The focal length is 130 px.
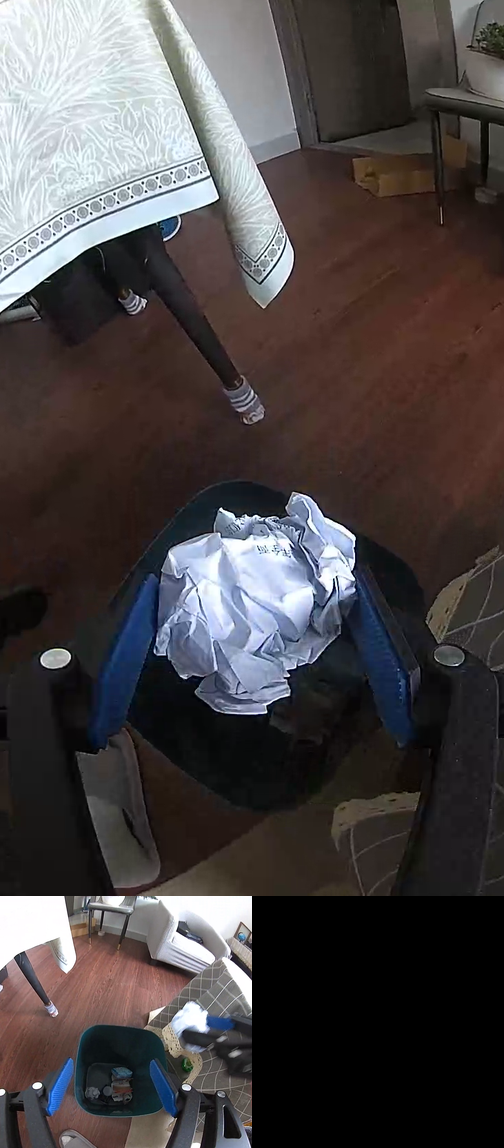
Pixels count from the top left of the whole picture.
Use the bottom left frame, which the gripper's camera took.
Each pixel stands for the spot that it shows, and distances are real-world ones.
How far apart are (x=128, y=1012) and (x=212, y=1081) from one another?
60.4 centimetres

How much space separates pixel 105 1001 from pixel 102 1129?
2.143 feet

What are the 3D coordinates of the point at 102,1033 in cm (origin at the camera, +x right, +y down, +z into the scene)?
(-6.4, 3.1, 36.4)

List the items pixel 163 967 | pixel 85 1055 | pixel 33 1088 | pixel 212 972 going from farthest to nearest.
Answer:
pixel 163 967, pixel 85 1055, pixel 212 972, pixel 33 1088

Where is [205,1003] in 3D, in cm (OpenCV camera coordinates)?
(17.3, -4.0, 25.2)

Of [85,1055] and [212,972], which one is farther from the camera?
[85,1055]

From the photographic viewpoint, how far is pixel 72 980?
0.80m

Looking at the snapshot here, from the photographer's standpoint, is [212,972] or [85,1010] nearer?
[212,972]

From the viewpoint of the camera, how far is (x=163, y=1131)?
440mm

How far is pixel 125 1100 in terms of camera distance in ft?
1.53

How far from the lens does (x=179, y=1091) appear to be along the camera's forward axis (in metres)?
0.08

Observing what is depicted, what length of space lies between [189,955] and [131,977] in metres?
0.54

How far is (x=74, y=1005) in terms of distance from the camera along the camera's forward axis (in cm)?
69.4

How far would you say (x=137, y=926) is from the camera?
1.30m

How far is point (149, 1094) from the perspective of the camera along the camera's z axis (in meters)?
0.37

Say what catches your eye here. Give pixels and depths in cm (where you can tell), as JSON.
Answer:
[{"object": "white sofa", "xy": [177, 946], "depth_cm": 87.8}, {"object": "paper ball", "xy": [190, 1016], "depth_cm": 14.6}, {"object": "grey checked rug", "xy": [220, 994], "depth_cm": 21.8}, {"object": "plant", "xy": [111, 904]}, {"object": "dark teal trash bin", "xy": [90, 1037], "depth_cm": 35.4}]

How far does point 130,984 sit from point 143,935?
96.0 centimetres

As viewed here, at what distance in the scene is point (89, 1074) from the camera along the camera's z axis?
514mm
